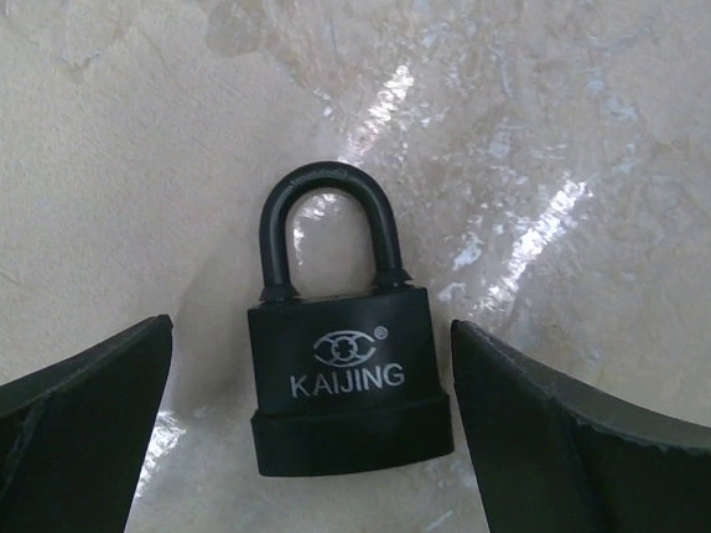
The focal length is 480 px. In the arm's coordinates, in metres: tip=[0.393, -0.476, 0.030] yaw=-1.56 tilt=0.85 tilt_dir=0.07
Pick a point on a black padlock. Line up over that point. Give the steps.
Black padlock: pixel (347, 374)
Where the gripper would land: (309, 327)
Offset right in the image ≈ 0.013 m
Offset up in the image ≈ -0.011 m
Image right, in the arm's axes = (cos(yaw), sin(yaw)) = (cos(-1.56), sin(-1.56)) = (0.011, -1.000)
Image up, in the arm's axes = (-sin(yaw), cos(yaw)) = (1.000, 0.011)
Move = offset right · image right + offset up · image up = 0.013 · (0.011, -1.000) + (-0.011) · (1.000, 0.011) = (-0.011, -0.013) m
Target = tip + move = (0.393, -0.476) + (-0.011, -0.013) = (0.382, -0.489) m
Length of the move = √((-0.011)² + (-0.013)²) = 0.017 m
Lined up already (within 0.02 m)? 0.017 < 0.02, so yes
